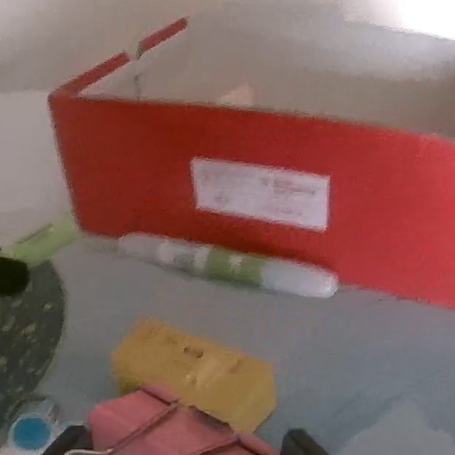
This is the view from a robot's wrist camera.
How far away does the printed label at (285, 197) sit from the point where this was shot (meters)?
Approximately 0.288 m.
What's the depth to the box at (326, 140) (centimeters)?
Approximately 25.3 cm.
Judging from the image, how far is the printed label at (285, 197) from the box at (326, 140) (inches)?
Approximately 1.7 in.
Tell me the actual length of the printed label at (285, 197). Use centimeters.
Approximately 7.7 cm.
